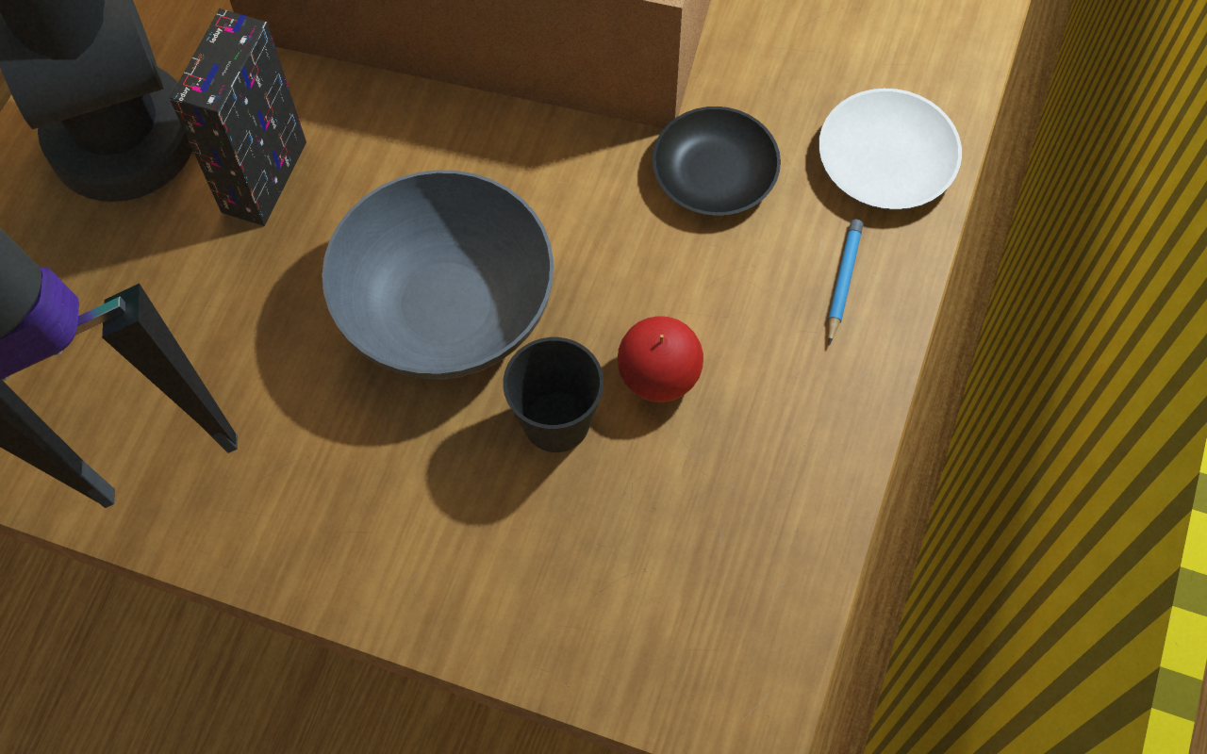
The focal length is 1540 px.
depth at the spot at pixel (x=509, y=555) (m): 1.2
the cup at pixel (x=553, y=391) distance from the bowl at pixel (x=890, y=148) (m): 0.4
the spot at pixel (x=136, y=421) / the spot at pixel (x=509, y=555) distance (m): 0.3
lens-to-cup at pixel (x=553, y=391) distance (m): 1.2
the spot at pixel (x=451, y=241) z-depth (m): 1.3
